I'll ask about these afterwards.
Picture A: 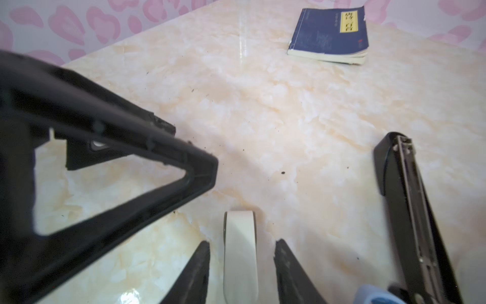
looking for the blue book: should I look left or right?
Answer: right
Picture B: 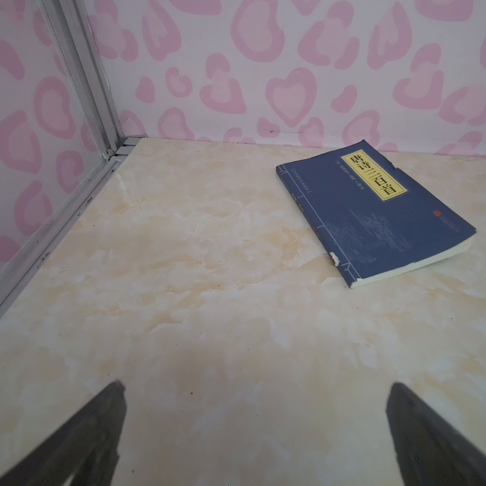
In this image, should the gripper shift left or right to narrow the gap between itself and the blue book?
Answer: right
